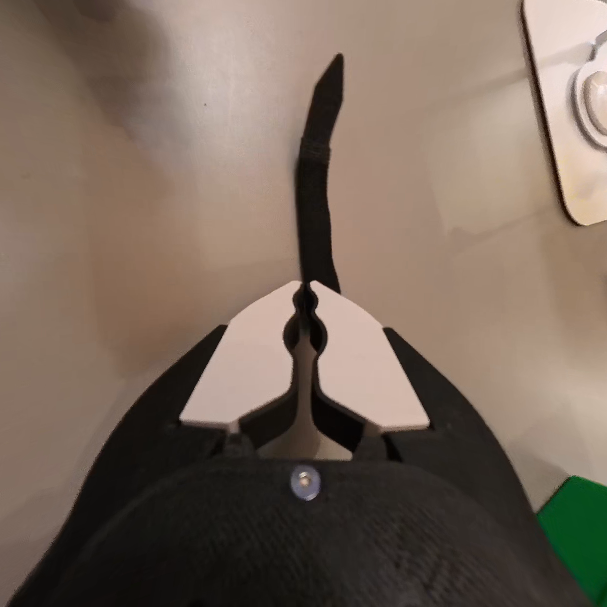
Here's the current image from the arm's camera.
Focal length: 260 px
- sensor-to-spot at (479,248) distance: 0.208 metres
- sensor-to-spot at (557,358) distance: 0.235 metres
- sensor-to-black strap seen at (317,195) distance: 0.161 metres
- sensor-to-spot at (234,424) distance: 0.065 metres
